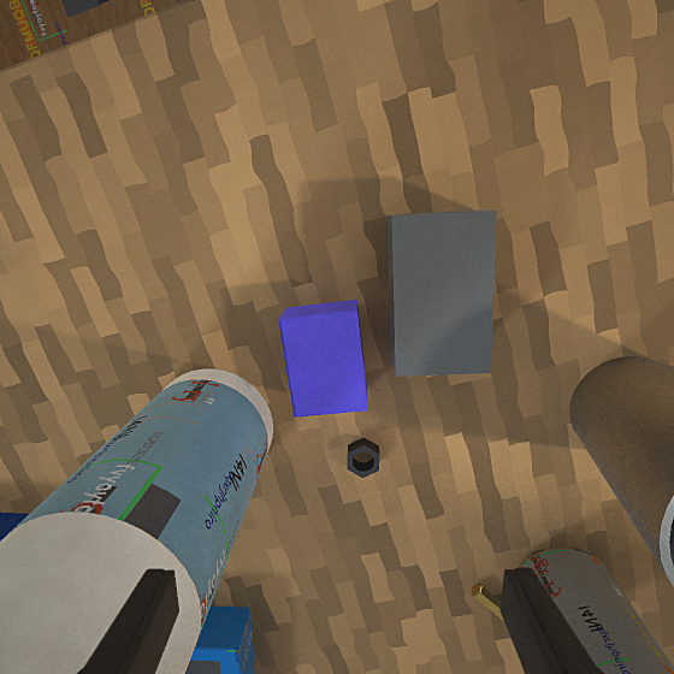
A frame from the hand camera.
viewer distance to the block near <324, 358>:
20.0 cm
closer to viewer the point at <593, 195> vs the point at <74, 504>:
the point at <74, 504>
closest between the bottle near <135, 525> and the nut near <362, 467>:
the bottle
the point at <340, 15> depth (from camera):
18.8 cm
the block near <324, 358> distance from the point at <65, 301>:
13.2 cm
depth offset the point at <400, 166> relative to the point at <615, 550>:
-4.7 cm
